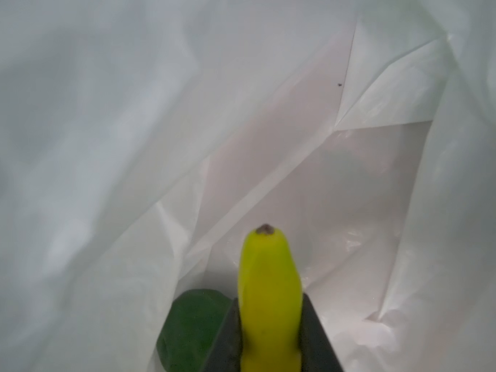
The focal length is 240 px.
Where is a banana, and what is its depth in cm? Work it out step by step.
Position in the image: (269, 285)
Endpoints: (238, 299), (302, 299)
Span in the image = 302 - 238 = 64 px
Real span ~ 2.1 cm
Depth = focal length * real span / span in the image = 240 * 2.1 / 64 = 7.9 cm
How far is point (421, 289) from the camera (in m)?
0.180
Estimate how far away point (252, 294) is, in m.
0.080
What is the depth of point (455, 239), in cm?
17.5
